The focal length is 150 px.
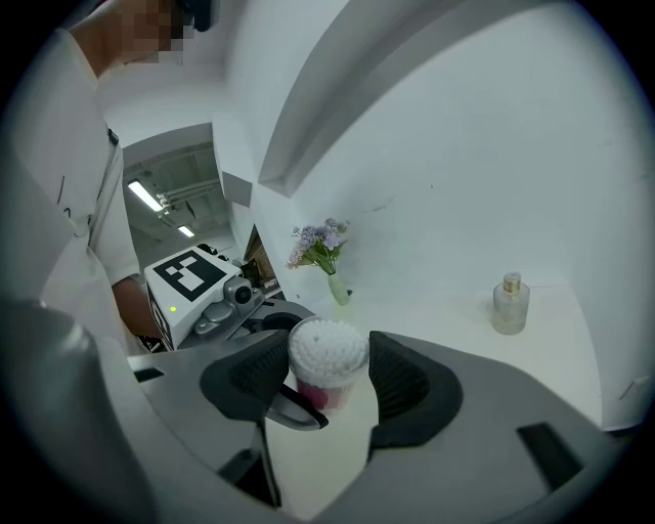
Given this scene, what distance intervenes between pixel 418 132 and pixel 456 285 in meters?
0.414

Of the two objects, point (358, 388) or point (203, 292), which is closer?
point (203, 292)

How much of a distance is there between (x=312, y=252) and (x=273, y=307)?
13.96 inches

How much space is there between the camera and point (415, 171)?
1.129 feet

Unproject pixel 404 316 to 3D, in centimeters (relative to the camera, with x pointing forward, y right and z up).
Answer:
(37.1, 20.3, -15.3)

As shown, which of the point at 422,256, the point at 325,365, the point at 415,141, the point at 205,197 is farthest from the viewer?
the point at 205,197

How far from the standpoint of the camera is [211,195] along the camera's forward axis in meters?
3.203

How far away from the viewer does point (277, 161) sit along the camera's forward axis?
2.390 feet

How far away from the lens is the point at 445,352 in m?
0.054

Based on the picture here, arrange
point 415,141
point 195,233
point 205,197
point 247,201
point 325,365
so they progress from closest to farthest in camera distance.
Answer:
point 325,365
point 415,141
point 247,201
point 205,197
point 195,233

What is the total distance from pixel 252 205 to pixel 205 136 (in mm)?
772

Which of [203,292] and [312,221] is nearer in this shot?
[203,292]

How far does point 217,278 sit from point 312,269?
0.857 m

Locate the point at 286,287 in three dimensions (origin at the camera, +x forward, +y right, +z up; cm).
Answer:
(107.8, -30.1, -20.2)

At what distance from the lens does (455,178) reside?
0.273 meters

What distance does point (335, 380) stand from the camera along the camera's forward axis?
0.276 feet

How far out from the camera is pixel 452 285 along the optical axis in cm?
36.2

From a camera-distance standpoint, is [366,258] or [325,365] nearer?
[325,365]

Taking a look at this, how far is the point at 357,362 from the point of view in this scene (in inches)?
3.65

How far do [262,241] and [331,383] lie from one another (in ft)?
4.101

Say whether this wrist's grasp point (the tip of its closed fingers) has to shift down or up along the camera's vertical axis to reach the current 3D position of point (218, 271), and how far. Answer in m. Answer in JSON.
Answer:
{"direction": "up", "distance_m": 0.040}

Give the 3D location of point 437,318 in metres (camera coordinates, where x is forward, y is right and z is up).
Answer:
(0.306, 0.256, -0.140)

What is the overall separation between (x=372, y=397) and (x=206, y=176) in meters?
3.906

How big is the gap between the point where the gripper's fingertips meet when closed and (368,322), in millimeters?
358

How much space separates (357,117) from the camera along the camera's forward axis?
1.283 feet

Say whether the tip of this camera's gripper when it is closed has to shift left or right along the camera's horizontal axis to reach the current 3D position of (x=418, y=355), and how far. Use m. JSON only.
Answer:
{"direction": "right", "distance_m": 0.047}

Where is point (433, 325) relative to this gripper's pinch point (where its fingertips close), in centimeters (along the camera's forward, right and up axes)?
(18.6, 24.3, -9.8)
